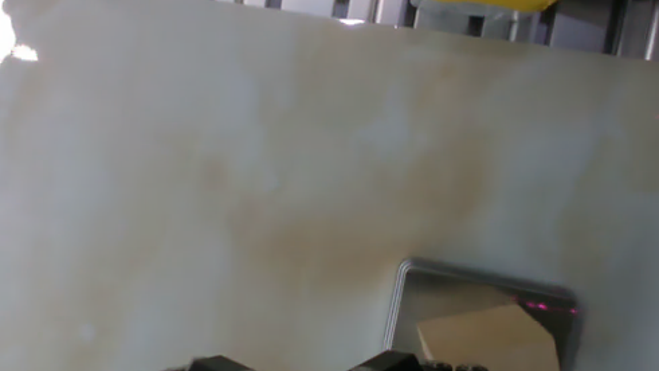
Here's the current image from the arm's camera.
For this image, is the scale located at (408, 289) less than 730 mm away from the camera?
Answer: yes
What's the camera's distance to point (259, 347)? In mm, please. Roughly is fine. Digits only.
Answer: 379
Guess how far point (457, 325) is from the lens. In mm, please. Roughly is fine. Digits only.
Answer: 350
how far is point (479, 262) from the scale located at (408, 289) in real life
In mm, please. Roughly is fine. Digits only.
Answer: 48
From the camera, how far is point (129, 211)? In mm, please. Roughly is fine. Digits only.
Answer: 372
